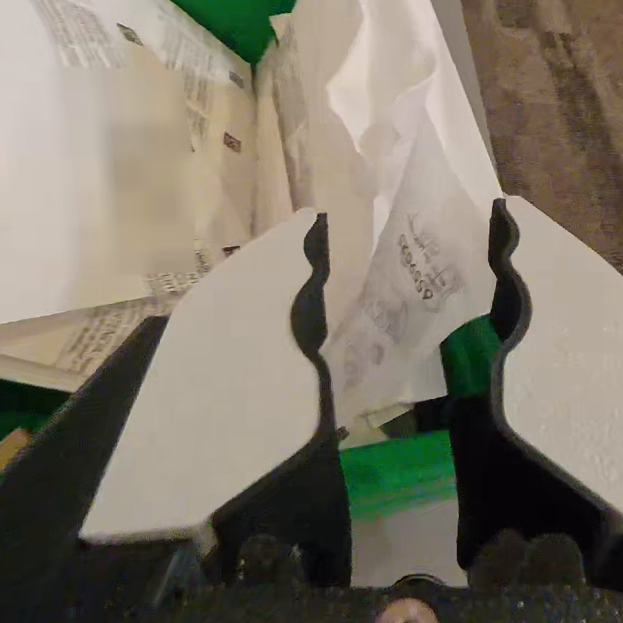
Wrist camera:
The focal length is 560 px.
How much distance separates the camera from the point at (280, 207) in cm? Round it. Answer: approx. 26cm
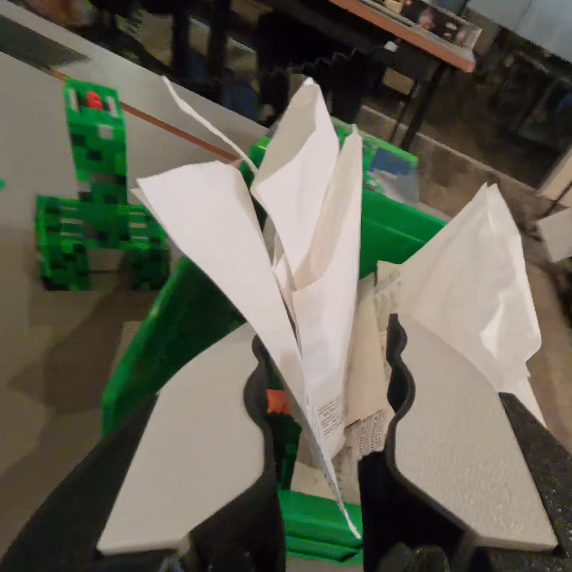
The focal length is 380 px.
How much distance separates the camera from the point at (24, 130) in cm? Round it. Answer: approx. 53cm
